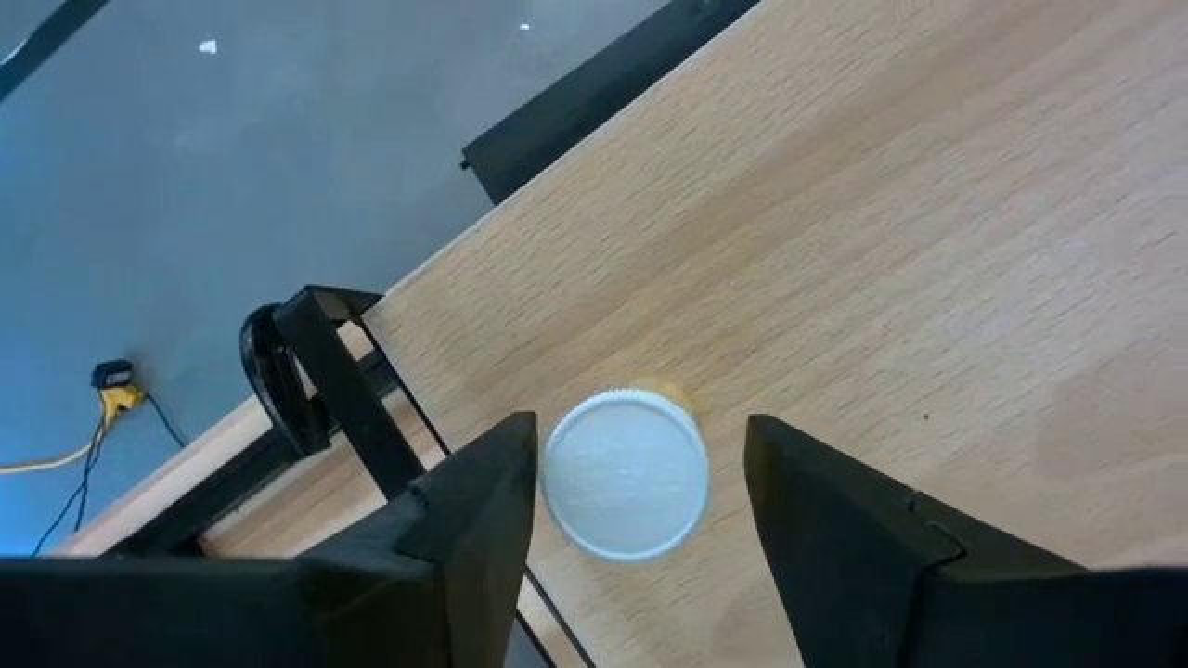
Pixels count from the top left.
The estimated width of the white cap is 0.9 inches.
